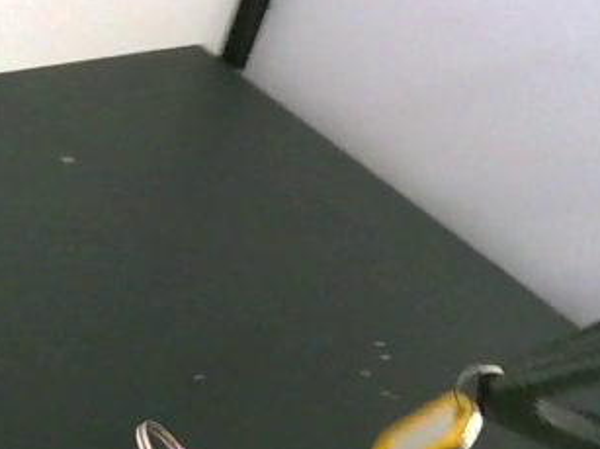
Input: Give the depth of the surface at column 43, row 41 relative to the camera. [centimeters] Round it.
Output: 74 cm
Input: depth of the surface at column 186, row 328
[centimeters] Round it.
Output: 54 cm
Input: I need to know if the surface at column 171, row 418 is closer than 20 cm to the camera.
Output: no
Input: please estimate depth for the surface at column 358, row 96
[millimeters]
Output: 912 mm
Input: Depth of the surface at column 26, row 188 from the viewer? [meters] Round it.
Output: 0.59 m
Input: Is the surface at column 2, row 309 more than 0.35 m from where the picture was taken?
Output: yes
